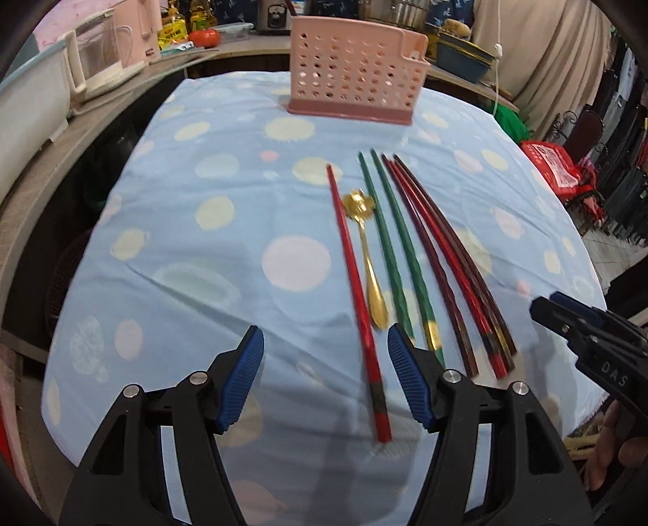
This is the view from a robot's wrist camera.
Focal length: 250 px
Query: Relative to the camera, is the perforated pink plastic utensil basket located at x=357, y=77 nearer than the blue dotted tablecloth located at x=203, y=243?
Result: Nope
Query: Relative to the camera, is the surface at x=292, y=153 nearer than the gold metal spoon located at x=367, y=259?
Result: Nope
Query: Relative to the camera, is the surface at x=429, y=367 nearer than the lone red plastic chopstick located at x=357, y=300?
Result: Yep
Query: Relative to the camera, is the surface at x=234, y=220 nearer than the surface at x=353, y=337?
Result: Nope
Query: Depth to the surface at x=303, y=329, please. Give it in cm. A rough figure will do. Write numbers in words.
Result: Fifteen centimetres
Query: Straight-line distance, the blue dotted tablecloth located at x=203, y=243 to the lone red plastic chopstick located at x=357, y=300 in cm? A rough figure will do. Write numbers in words.
Result: Twelve centimetres
Query: What's the distance from my viewpoint to the surface at x=290, y=326 in cm? A rough figure will do. Write numbers in words.
Result: Fifteen centimetres
